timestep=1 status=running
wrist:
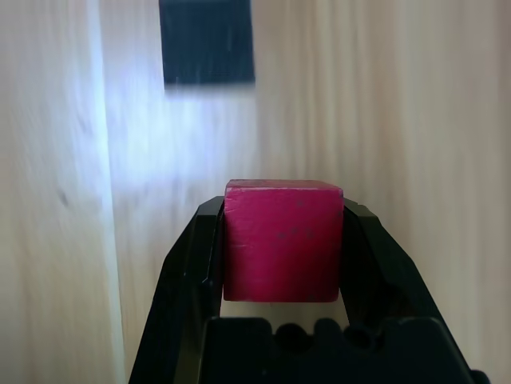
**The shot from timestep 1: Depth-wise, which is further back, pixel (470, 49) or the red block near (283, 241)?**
Pixel (470, 49)

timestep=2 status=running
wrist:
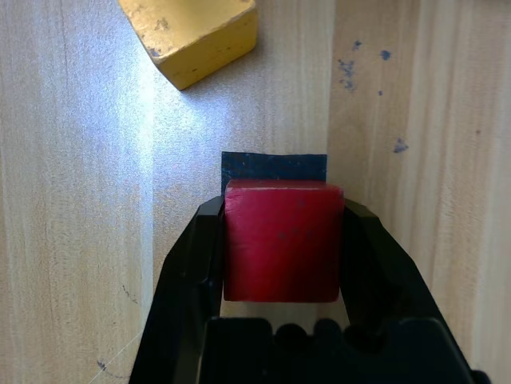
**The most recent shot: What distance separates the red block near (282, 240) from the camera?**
11.0 cm

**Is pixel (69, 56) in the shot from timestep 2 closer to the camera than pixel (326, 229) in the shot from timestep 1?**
No

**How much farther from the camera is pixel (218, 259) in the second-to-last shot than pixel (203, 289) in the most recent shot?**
2.1 cm

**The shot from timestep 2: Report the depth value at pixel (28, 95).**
14.3 cm

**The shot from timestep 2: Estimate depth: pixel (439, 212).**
15.7 cm

